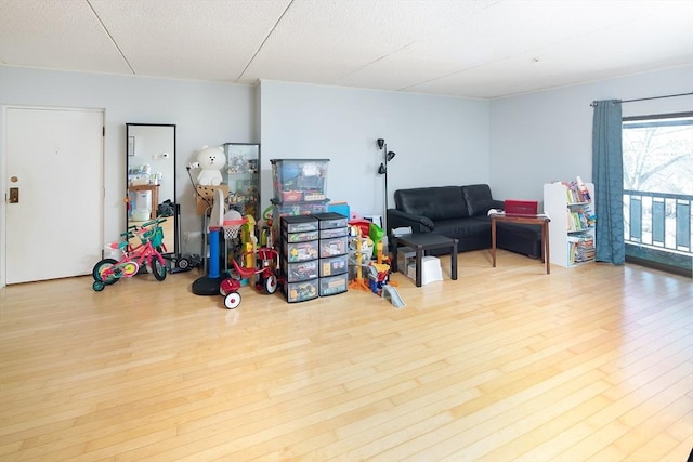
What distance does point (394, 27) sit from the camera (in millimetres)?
2908

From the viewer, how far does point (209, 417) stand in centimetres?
198

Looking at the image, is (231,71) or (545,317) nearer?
(545,317)

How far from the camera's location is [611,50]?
355 centimetres

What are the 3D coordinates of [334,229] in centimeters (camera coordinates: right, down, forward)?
(-13, -1, 376)

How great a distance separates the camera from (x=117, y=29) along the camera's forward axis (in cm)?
291

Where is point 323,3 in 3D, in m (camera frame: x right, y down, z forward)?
(-0.15, -1.50, 2.47)

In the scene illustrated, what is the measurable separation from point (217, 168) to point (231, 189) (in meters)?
0.30

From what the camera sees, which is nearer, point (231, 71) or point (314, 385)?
point (314, 385)

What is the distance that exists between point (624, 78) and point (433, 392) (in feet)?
15.3

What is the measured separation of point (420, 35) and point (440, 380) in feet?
8.68

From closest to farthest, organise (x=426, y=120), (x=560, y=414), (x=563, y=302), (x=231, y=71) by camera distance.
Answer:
(x=560, y=414), (x=563, y=302), (x=231, y=71), (x=426, y=120)

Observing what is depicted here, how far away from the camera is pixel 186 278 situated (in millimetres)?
4359

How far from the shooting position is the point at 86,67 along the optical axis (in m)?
4.02

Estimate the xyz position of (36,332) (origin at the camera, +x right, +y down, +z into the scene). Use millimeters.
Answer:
(-2458, 807, 2967)

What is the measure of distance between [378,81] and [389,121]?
2.59 feet

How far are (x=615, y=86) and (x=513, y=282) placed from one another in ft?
9.35

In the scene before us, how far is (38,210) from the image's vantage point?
163 inches

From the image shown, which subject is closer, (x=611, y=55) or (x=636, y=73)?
(x=611, y=55)

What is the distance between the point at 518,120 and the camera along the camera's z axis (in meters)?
5.93

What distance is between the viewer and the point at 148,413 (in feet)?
6.59

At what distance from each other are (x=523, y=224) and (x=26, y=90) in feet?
20.0

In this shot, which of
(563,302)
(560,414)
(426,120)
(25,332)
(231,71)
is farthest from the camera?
(426,120)
